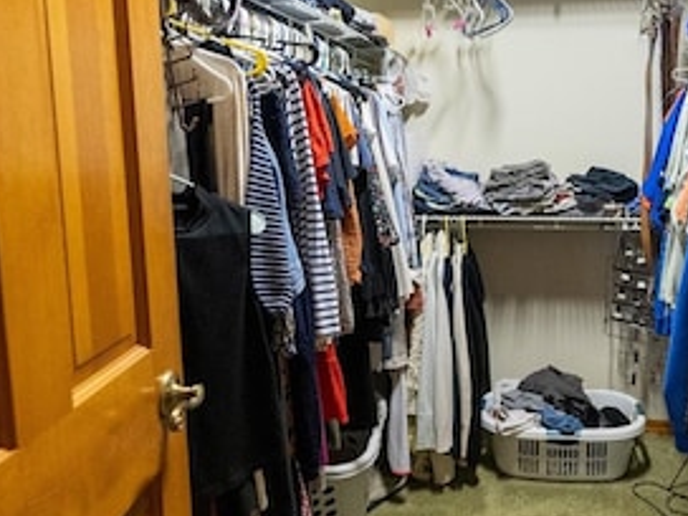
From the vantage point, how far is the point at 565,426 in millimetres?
2319

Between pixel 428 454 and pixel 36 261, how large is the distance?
203cm

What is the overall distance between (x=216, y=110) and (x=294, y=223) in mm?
335

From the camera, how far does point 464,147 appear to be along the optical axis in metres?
2.81

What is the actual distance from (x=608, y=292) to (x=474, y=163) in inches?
32.1

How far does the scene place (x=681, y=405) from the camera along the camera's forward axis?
1246 mm

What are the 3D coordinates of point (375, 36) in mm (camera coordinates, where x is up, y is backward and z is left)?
(821, -2384, -139)

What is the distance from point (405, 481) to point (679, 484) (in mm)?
1010

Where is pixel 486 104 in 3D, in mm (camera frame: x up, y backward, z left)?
(668, -2723, -640)

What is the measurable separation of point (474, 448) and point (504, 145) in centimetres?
127

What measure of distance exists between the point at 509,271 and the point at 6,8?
7.83 ft

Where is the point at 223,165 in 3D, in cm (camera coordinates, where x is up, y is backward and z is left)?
(19, -136, 22)

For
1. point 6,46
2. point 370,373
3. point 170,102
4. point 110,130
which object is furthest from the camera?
point 370,373

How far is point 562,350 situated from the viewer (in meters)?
2.75

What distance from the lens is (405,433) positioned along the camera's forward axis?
2324mm

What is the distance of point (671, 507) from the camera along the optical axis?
2097 millimetres

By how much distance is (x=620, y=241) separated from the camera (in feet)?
8.16

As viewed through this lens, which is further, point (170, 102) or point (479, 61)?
point (479, 61)

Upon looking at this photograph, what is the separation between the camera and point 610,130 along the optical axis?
101 inches

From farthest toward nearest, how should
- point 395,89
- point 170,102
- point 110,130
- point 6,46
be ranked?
point 395,89 → point 170,102 → point 110,130 → point 6,46

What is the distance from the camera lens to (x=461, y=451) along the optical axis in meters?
2.40

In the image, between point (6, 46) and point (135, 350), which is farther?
point (135, 350)

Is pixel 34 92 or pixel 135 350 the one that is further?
pixel 135 350
